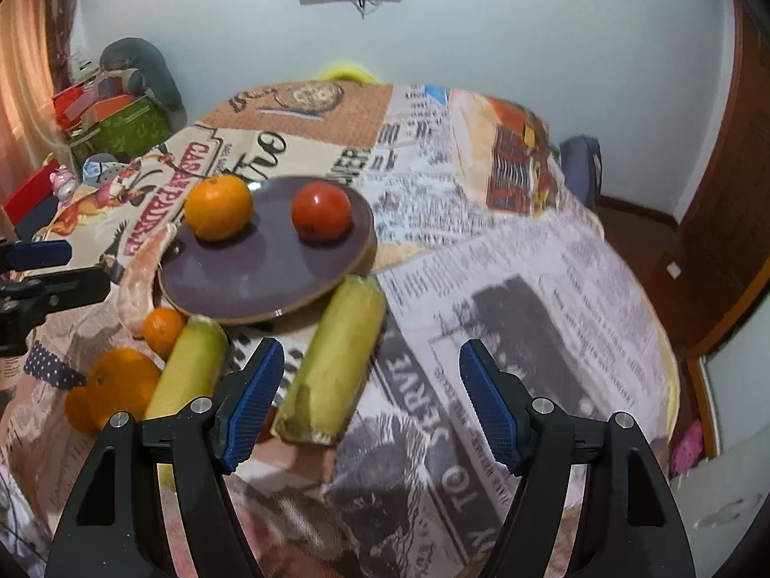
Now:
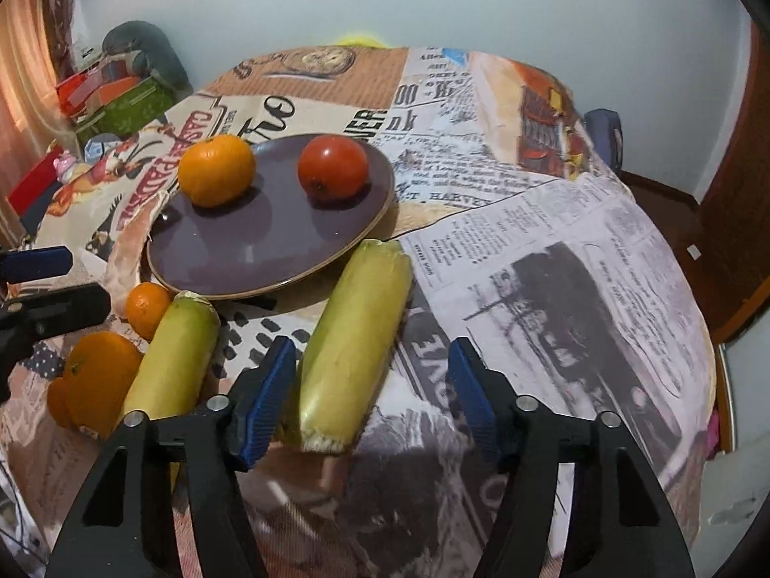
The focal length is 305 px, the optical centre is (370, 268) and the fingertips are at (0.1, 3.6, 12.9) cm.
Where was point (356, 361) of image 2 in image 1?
[340, 374]
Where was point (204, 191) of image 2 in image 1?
[209, 229]
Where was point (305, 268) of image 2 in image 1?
[296, 298]
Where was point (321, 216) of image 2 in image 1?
[311, 254]
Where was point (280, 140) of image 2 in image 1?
[273, 180]
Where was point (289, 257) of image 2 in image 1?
[283, 288]
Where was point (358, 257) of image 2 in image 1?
[342, 292]
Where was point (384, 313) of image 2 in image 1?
[362, 337]
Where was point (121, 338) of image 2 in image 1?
[142, 355]
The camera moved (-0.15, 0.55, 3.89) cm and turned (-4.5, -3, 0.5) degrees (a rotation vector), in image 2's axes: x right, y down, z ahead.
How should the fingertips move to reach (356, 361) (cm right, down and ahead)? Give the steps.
In image 1: (340, 374)
Lens distortion: too large to triangulate
Estimated depth ~ 12.3 cm
Right of the camera ~ -0.6 cm
Down from the camera ~ 3.9 cm
From the fingertips = (right, down, depth) - fingertips = (-0.6, 3.9, 12.3) - (0.1, 3.6, 12.9) = (-0.7, 0.3, -0.6) cm
Between the fingers? yes
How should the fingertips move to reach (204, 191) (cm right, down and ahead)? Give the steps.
In image 1: (209, 229)
Lens distortion: too large to triangulate
Estimated depth ~ 20.3 cm
Right of the camera ~ -12.7 cm
Down from the camera ~ -5.9 cm
From the fingertips = (right, down, depth) - fingertips = (-12.7, -5.9, 20.3) - (0.1, 3.6, 12.9) = (-12.8, -9.5, 7.4) cm
Between the fingers? no
